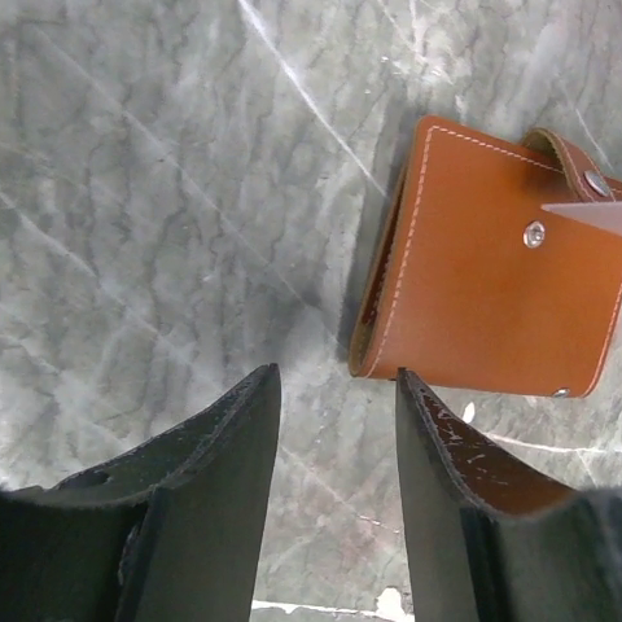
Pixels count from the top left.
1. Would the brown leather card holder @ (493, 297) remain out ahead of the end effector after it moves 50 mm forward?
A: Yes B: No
B: No
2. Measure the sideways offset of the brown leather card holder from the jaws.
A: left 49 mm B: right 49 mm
B: right 49 mm
